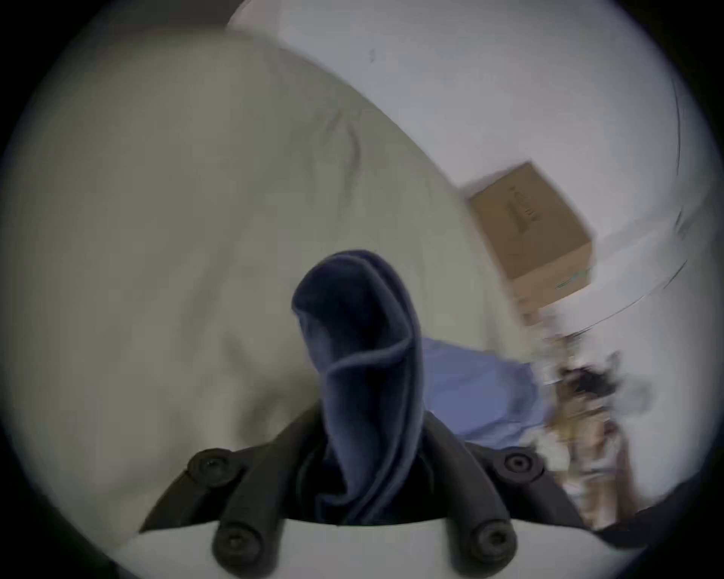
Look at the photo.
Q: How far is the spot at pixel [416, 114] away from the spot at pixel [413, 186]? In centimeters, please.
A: 60.8 cm.
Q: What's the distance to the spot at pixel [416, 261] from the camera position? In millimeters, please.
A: 286 mm.
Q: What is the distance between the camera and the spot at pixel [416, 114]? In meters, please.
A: 0.715 m.
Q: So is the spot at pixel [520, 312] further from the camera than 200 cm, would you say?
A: No.
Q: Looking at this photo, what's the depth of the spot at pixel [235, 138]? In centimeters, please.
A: 15.8 cm.
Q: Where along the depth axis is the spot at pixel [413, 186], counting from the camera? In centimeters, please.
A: 45.0 cm.
